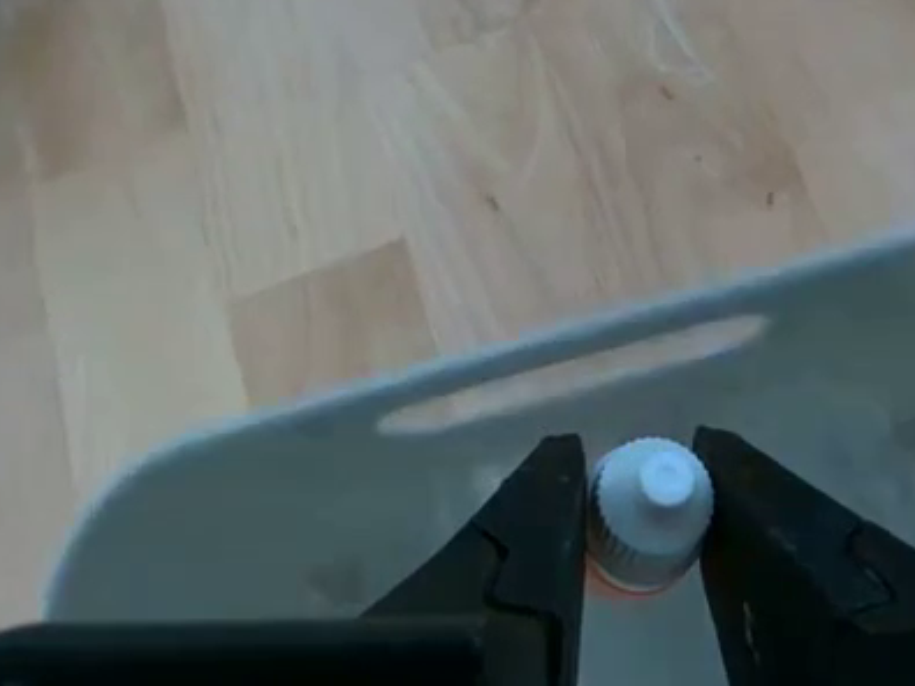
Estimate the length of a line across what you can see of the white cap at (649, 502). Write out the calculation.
Physical span ≈ 1.9 cm
Opposite edges: (649, 436), (649, 592)
Apparent span = 592 - 436 = 156 px
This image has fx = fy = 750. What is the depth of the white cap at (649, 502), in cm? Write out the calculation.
Distance from the camera = focal length × physical span / apparent span = 750 × 1.9 / 156 = 9.1 cm
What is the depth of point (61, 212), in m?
0.188
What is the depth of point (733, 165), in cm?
16.7
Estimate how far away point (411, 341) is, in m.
0.169
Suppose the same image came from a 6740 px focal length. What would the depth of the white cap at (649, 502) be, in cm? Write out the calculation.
Distance from the camera = focal length × physical span / apparent span = 6740 × 1.9 / 156 = 82.1 cm
